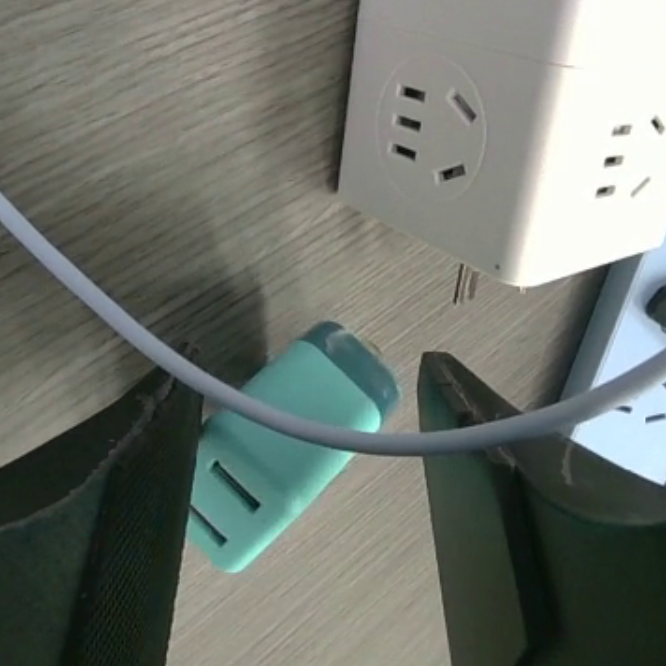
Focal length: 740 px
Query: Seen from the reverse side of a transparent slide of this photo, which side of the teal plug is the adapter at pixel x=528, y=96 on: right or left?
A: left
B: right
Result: A: left
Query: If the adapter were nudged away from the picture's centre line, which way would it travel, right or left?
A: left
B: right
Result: B: right
